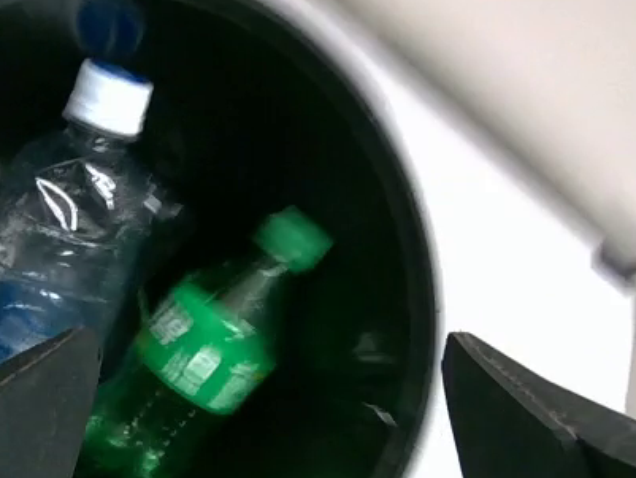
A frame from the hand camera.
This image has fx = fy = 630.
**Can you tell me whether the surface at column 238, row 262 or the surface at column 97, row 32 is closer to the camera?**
The surface at column 97, row 32

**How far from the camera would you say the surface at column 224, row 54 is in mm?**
About 265mm

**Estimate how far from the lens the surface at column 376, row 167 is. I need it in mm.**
About 282mm

